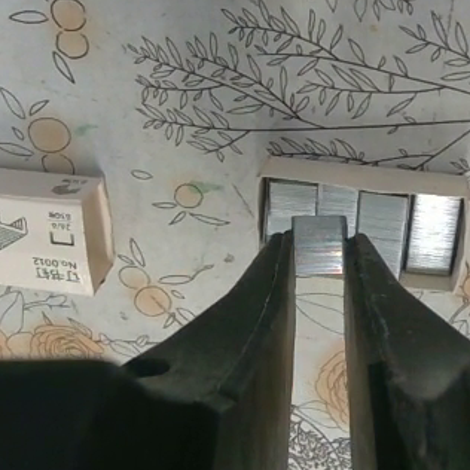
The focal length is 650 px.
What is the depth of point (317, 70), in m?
0.166
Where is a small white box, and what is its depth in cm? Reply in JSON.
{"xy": [9, 228], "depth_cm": 17.9}
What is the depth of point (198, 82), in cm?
17.1
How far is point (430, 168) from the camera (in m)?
0.174
